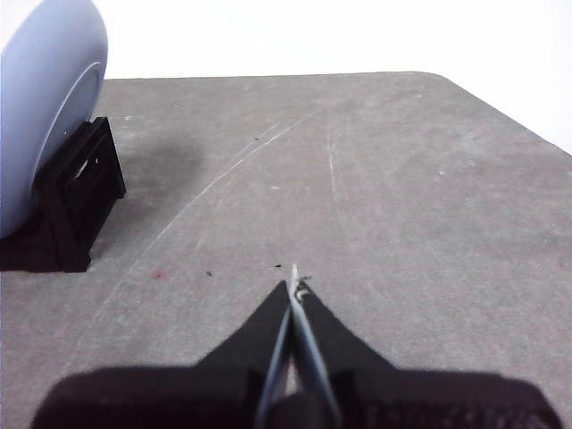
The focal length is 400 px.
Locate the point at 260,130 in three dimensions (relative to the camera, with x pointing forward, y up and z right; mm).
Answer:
(530, 109, -43)

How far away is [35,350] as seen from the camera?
0.798 feet

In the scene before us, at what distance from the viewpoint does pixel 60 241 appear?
288mm

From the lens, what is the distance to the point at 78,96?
10.71 inches

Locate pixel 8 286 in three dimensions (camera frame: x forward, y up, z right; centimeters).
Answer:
(28.7, -5.2, -20.2)

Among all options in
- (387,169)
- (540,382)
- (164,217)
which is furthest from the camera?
(387,169)

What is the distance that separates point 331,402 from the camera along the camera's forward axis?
0.073 metres

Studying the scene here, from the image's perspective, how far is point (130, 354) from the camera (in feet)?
0.799

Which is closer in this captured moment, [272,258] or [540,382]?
[540,382]

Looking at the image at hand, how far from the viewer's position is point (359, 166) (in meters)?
0.450

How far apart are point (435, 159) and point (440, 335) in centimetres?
26.2

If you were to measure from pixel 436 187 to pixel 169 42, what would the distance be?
0.519m

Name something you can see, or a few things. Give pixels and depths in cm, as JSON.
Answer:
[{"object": "blue plate", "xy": [45, 107], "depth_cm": 23.4}]

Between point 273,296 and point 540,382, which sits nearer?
point 273,296

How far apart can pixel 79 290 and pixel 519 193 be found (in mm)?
403

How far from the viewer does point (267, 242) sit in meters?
0.335

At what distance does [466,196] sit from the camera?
1.315 feet

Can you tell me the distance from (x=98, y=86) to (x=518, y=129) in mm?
512
